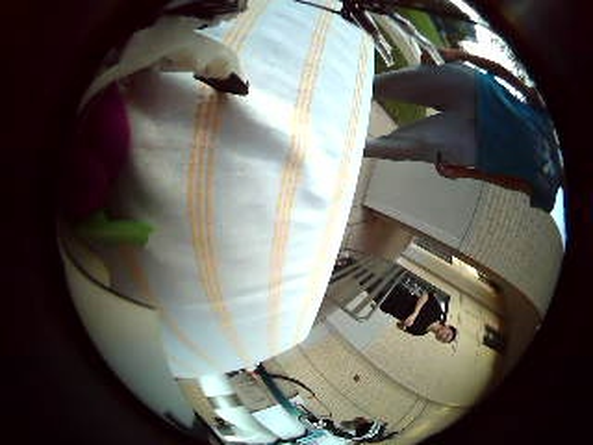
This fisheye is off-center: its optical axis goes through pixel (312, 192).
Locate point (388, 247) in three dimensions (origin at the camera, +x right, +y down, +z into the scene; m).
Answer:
(2.023, 1.090, 3.192)

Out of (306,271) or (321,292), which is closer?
(306,271)

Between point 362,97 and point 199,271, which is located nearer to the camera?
point 199,271

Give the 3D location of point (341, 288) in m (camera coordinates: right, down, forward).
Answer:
(0.119, 0.302, 0.453)

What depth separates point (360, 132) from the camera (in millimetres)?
139

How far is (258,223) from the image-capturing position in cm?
10.3

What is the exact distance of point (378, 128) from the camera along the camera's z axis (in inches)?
54.27

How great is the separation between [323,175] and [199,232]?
0.359 feet

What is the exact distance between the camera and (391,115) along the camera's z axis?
1.440 meters

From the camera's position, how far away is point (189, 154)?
60 mm

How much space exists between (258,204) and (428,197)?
151.3 centimetres

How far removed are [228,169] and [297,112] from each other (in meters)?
0.063

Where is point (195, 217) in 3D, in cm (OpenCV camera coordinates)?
(-7.2, 0.8, 7.3)

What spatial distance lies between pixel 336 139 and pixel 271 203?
82 millimetres

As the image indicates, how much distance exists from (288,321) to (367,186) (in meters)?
1.641

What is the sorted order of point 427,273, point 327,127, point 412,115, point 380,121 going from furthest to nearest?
1. point 427,273
2. point 412,115
3. point 380,121
4. point 327,127

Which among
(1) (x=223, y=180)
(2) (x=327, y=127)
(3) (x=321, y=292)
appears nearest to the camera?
(1) (x=223, y=180)

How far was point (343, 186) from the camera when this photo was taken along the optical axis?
0.495ft

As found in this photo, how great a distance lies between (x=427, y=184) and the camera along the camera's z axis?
1065 mm

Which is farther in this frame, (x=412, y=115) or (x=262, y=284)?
(x=412, y=115)

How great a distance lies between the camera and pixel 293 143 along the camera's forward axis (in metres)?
0.098

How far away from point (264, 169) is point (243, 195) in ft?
0.074

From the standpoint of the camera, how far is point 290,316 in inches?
7.16
